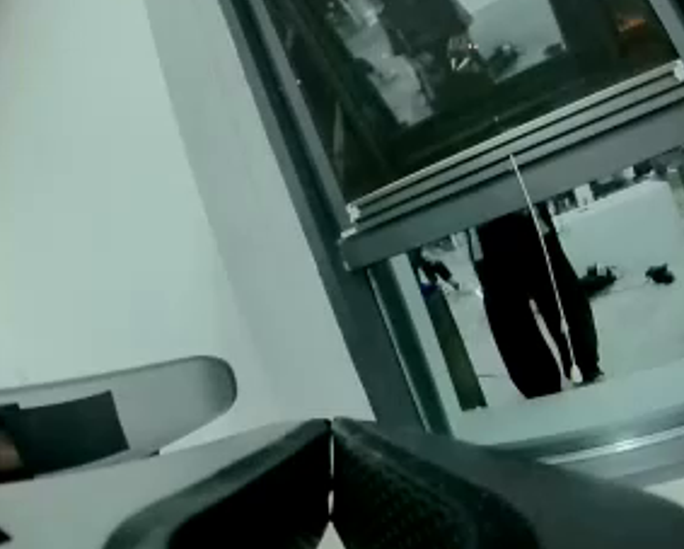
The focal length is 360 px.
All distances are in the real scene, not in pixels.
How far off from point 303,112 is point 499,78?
0.385 metres

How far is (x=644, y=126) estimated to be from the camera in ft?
1.518

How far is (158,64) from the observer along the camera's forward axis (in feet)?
1.645

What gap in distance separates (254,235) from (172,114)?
23.8 cm

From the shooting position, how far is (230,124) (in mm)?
621

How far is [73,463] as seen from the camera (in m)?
0.084

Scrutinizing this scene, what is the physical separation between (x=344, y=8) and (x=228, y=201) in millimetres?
472

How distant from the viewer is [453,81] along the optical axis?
59.1cm

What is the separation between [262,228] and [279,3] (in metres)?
0.539

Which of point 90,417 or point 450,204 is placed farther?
point 450,204

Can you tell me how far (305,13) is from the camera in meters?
0.676

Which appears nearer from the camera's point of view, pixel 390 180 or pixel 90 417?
pixel 90 417

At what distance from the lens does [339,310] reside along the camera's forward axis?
721mm

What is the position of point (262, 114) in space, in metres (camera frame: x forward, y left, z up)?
(0.703, 0.164, 0.330)

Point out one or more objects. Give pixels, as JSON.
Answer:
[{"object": "thin cord", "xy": [528, 201]}]

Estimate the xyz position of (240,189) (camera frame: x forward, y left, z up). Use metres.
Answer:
(0.599, 0.174, 0.144)

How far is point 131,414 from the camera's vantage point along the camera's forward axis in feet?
0.327

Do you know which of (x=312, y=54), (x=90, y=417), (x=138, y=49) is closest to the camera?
(x=90, y=417)
